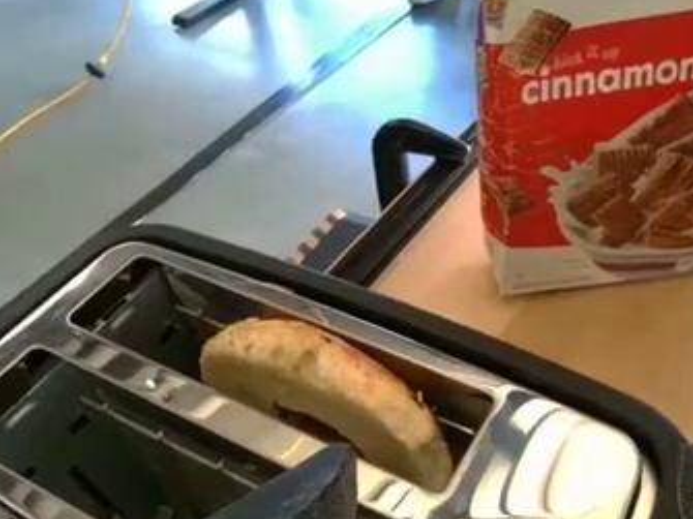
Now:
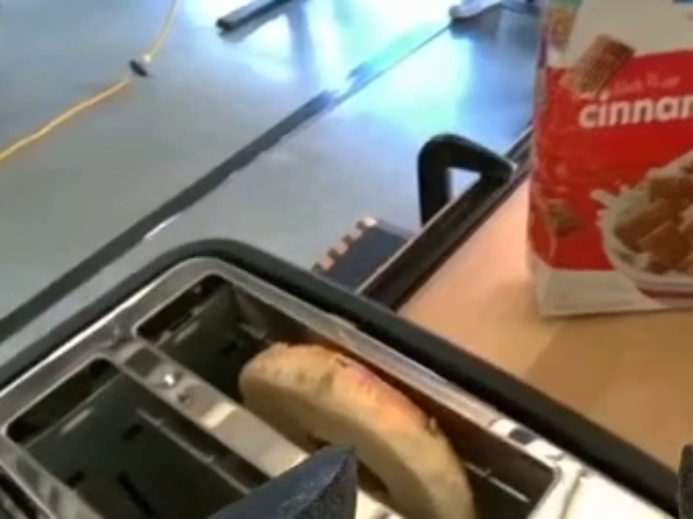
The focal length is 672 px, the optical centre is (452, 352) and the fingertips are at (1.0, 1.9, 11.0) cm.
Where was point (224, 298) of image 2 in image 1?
[157, 281]
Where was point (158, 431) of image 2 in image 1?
[104, 415]
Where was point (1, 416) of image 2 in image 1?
out of view
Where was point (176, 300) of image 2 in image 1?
[106, 287]
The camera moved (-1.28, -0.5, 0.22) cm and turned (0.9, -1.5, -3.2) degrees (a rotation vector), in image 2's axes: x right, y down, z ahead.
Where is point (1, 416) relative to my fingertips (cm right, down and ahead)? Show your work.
Same point in image 1: out of view, so can't triangulate
Depth by eye ≈ 20.0 cm
Right of the camera ≈ -13.6 cm
Down from the camera ≈ 1.9 cm
Offset = (right, down, depth) − fingertips = (-13.6, 1.9, 20.0) − (1.0, 1.9, 11.0) = (-14.6, 0.0, 9.0) cm
Would closing now pinch that exact spot? no
